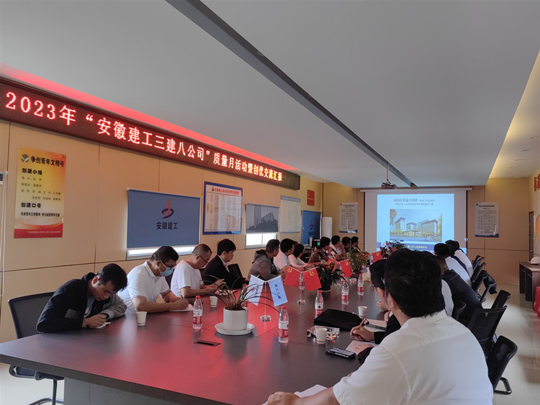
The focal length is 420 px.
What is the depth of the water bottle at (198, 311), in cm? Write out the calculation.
Endpoints: (198, 295), (197, 330)
Actual size ≈ 25.7 cm
Size in pixels = √((198 - 197)² + (330 - 295)²) = 35 px
Depth = focal length · actual size / size in pixels = 420 · 25.7 / 35 = 308.4 cm
